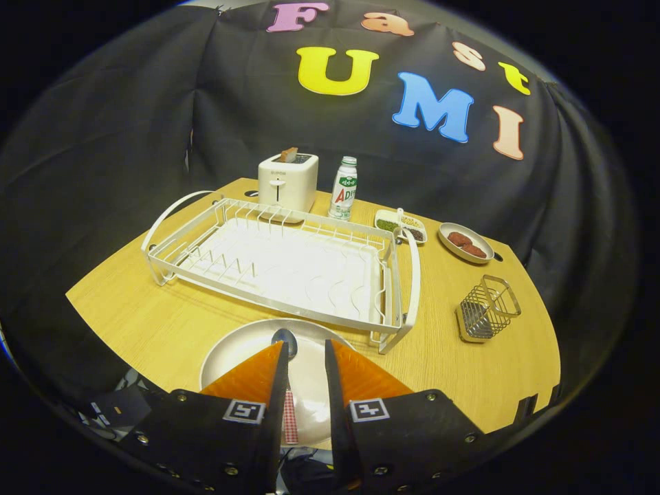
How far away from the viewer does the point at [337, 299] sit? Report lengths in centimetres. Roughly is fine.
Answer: Roughly 35 centimetres from the viewpoint.
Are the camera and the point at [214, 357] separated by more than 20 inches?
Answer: no
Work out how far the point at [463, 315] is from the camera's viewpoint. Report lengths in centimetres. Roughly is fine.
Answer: 33 centimetres, roughly.
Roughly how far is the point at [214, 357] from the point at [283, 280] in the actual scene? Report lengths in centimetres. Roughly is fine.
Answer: The distance is about 19 centimetres.
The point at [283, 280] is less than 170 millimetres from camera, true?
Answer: no
